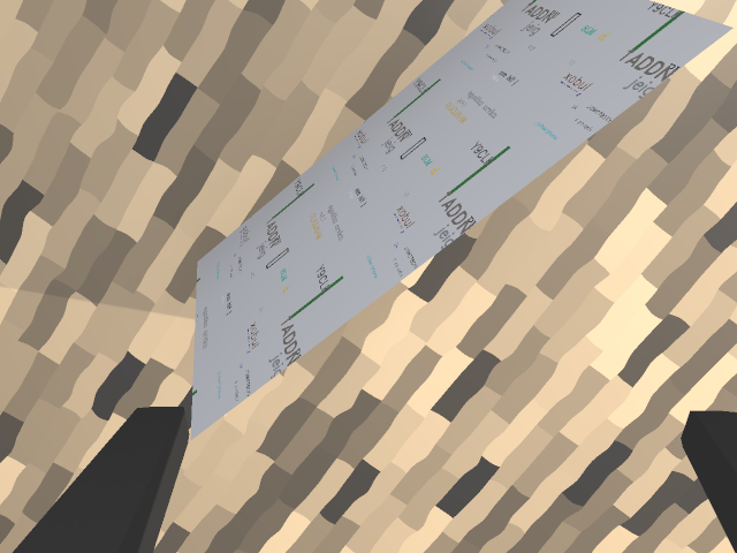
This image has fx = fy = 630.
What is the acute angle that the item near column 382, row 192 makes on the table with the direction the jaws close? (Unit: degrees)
39 degrees.
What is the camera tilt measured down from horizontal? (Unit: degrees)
74 degrees.
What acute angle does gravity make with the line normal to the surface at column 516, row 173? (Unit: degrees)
67 degrees.
